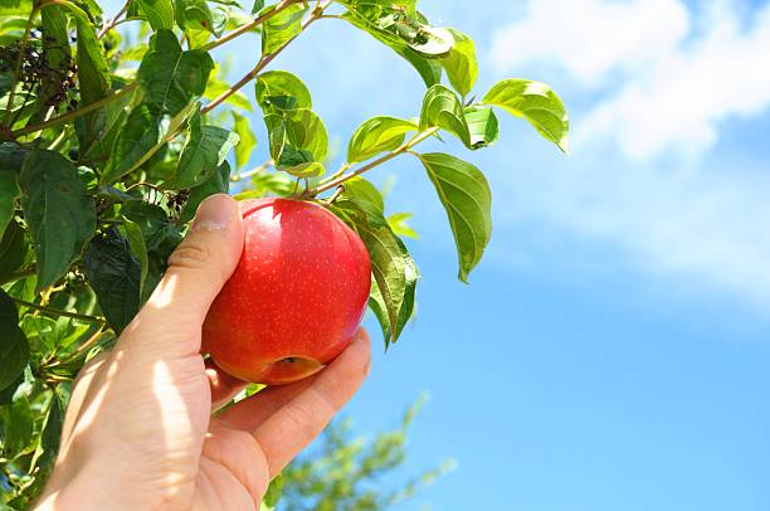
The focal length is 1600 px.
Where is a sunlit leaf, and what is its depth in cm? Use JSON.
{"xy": [55, 213], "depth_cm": 60.3}
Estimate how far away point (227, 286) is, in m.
0.66
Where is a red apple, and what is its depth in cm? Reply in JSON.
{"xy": [288, 293], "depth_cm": 65.0}
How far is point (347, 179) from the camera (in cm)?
67.4
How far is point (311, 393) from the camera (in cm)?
73.3
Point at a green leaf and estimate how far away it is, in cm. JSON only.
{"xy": [383, 266], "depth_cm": 68.1}
